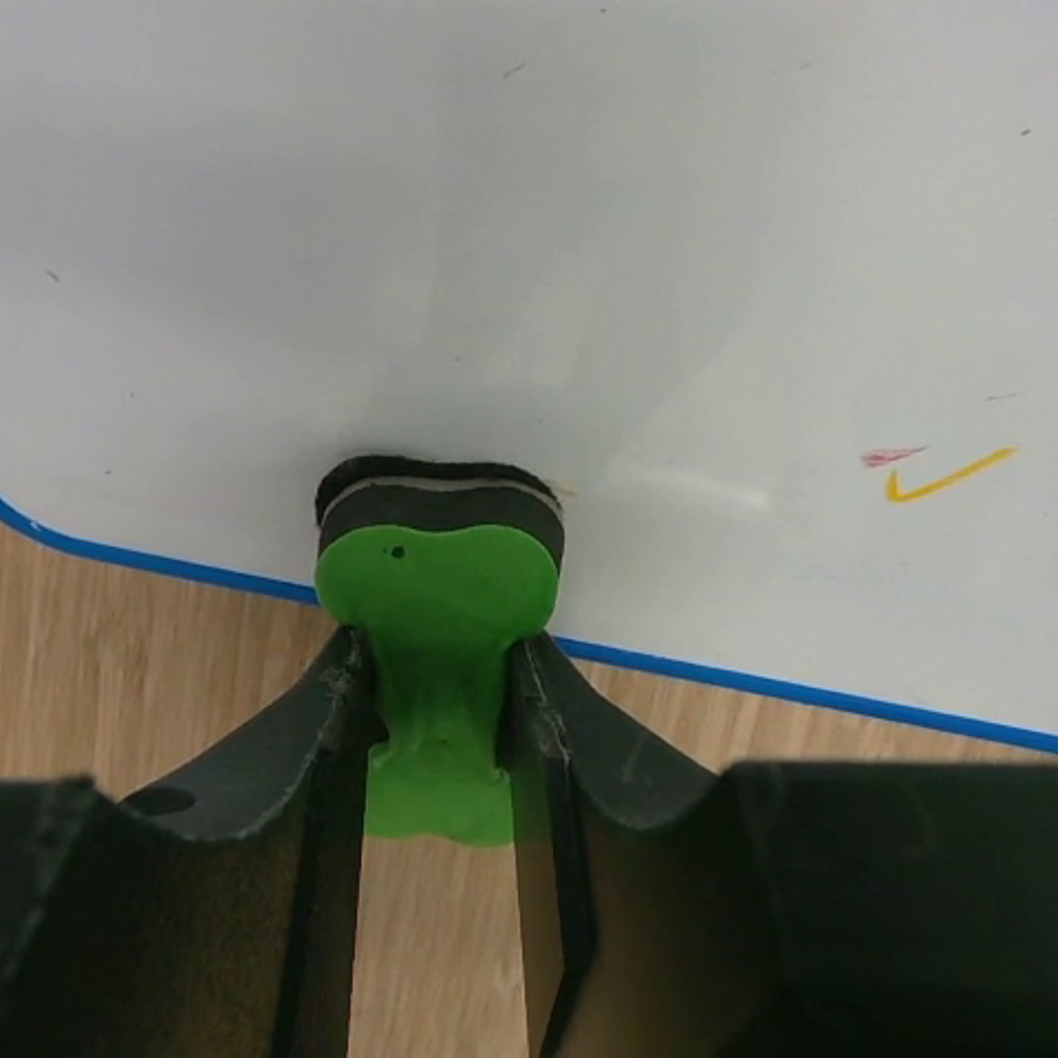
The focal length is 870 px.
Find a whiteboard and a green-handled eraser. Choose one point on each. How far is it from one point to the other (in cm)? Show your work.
Whiteboard: at (799, 276), depth ~ 11.3 cm
Green-handled eraser: at (439, 552), depth ~ 12.4 cm
Offset across the image ~ 6.0 cm
Depth offset = 12.4 - 11.3 = 1.1 cm
Straight-line distance = sqrt(offset across the image**2 + depth offset**2) = sqrt(6.0**2 + 1.1**2) = 6.1 cm
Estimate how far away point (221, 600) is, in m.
0.201
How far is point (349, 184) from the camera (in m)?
0.114
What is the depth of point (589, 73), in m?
0.100
